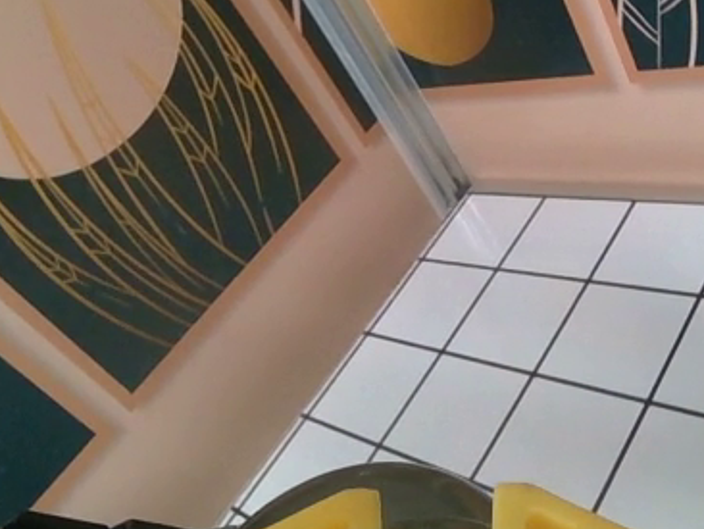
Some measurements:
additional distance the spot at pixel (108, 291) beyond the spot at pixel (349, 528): 57.8 centimetres
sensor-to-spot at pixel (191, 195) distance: 69.6 centimetres
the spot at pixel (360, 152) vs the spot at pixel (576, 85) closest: the spot at pixel (576, 85)
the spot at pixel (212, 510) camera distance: 69.6 centimetres
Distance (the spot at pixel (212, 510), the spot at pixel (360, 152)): 38.3 centimetres
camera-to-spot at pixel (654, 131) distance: 64.6 centimetres
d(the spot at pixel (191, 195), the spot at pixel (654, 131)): 41.6 centimetres
